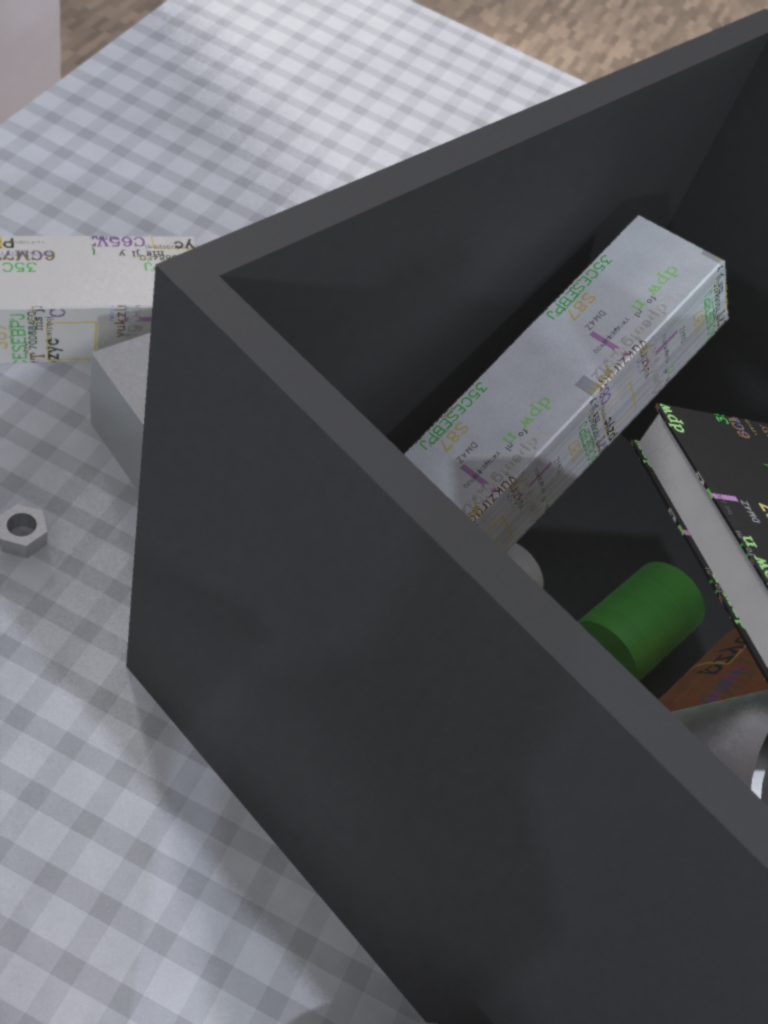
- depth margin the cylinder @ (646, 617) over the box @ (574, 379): 7.2 centimetres
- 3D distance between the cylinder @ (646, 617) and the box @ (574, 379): 12.6 centimetres
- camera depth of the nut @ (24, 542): 46.6 centimetres
